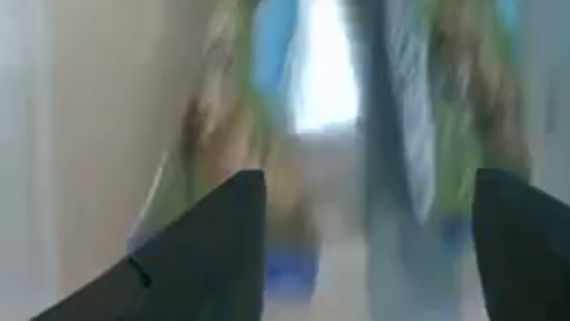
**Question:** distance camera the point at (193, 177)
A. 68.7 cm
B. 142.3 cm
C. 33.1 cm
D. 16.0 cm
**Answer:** D.

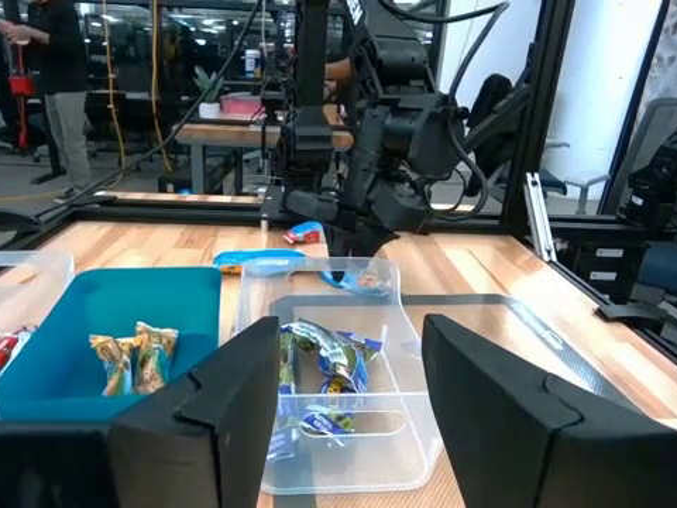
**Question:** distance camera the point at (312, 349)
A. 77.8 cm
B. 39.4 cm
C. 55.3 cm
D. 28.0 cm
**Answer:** B.

